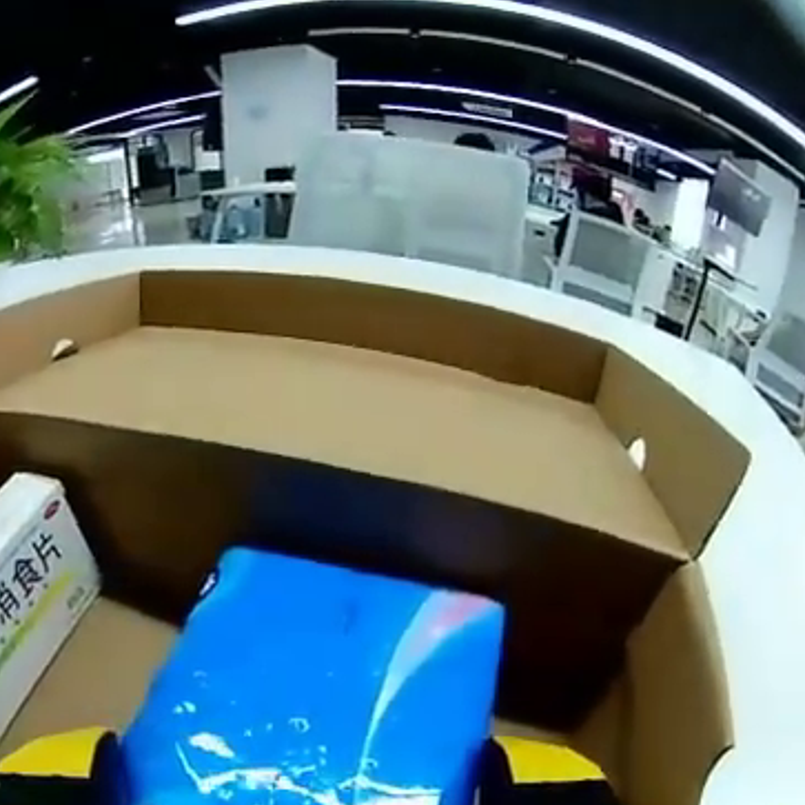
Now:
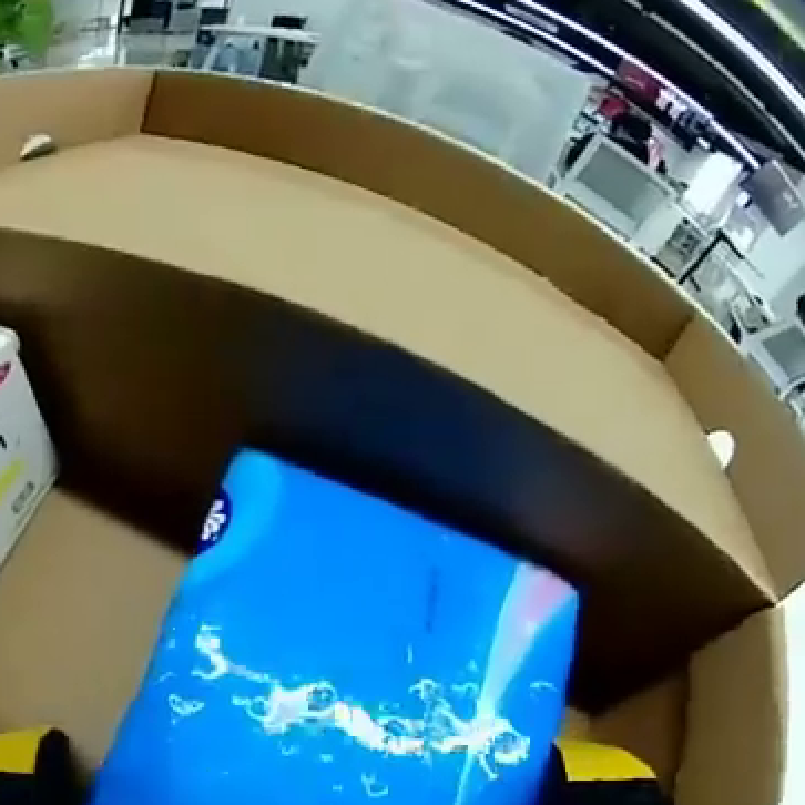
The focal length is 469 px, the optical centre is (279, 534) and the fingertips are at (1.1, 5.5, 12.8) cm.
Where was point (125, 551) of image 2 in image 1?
[150, 635]
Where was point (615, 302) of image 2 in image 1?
[536, 371]
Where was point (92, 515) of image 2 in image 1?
[127, 614]
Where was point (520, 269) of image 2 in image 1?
[453, 372]
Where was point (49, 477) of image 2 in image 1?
[95, 586]
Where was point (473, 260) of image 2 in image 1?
[411, 378]
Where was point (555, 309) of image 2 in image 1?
[484, 395]
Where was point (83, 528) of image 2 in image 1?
[119, 624]
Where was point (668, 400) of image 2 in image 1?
[590, 433]
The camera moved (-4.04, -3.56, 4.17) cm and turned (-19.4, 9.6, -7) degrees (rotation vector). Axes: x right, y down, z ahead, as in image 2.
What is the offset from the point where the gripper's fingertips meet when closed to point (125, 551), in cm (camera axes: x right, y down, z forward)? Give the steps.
Match in image 1: (150, 635)
Lens distortion: small
Corrected for the turn = (150, 635) rotated by (19.4, -9.6, 7) degrees = (59, 453)
Disparity in y = 453 - 551 = -98 px
Pixels from centre = 453 - 534 = -81 px
Depth = (focal length * move down - pixels from centre * move ahead) / disparity = (469 * (-3.56) - (-81) * 4.17) / (-98) = (-1669.64 - (-337.77)) / (-98) = -1331.87 / (-98) = 13.6 cm
Right of the camera: about -4.7 cm
Down from the camera: about 0.5 cm
From the fingertips = (right, down, depth) - fingertips = (-4.7, 0.5, 13.6) - (1.1, 5.5, 12.8) = (-5.8, -5.0, 0.8) cm
Between the fingers? no
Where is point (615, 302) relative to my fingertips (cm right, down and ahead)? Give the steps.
Match in image 1: (536, 371)
Lens distortion: too large to triangulate
Depth: about 16.3 cm
Right of the camera: about 16.3 cm
Down from the camera: about -11.3 cm
From the fingertips = (right, down, depth) - fingertips = (16.3, -11.3, 16.3) - (1.1, 5.5, 12.8) = (15.2, -16.8, 3.5) cm
Between the fingers? no
